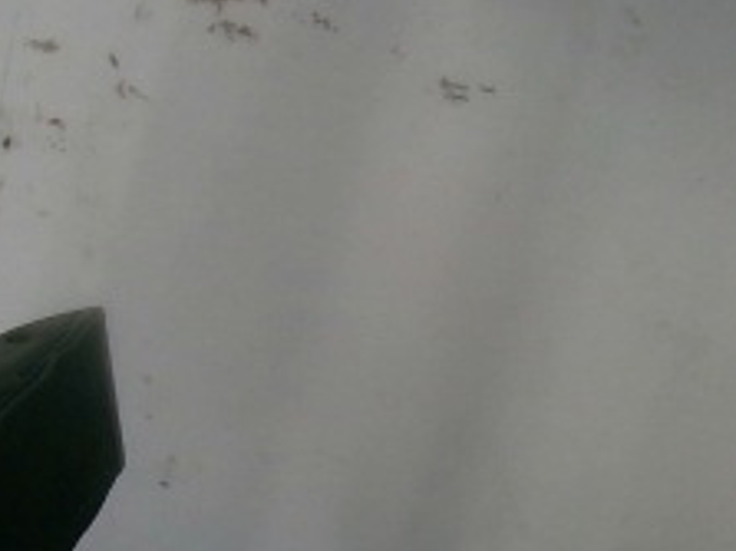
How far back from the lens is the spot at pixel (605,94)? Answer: 0.209 meters
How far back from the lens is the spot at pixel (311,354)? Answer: 0.213 meters
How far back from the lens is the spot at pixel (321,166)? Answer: 0.215 meters
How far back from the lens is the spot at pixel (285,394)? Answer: 0.213 meters
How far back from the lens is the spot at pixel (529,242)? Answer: 0.209 meters
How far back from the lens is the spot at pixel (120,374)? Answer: 0.217 meters
